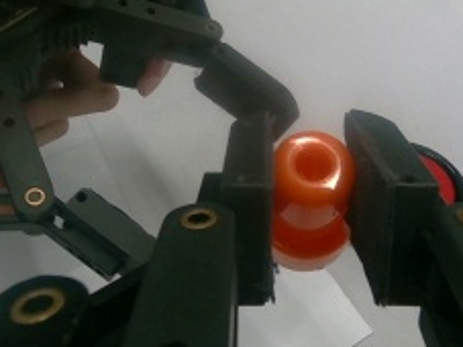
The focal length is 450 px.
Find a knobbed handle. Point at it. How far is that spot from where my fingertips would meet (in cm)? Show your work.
Where the fingertips would meet: at (305, 149), depth ≈ 11.2 cm
Knobbed handle: at (309, 199), depth ≈ 8.9 cm
Ahead = object depth - fingertip depth = 8.9 - 11.2 = -2.3 cm
Right of the fingertips ≈ -0.1 cm
Down from the fingertips ≈ 0.8 cm
Straight-line distance = √(ahead² + right² + down²) = √((-2.3)² + (-0.1)² + 0.8²) = 2.4 cm
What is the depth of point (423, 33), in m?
0.360
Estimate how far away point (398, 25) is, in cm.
37.4
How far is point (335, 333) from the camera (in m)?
0.188
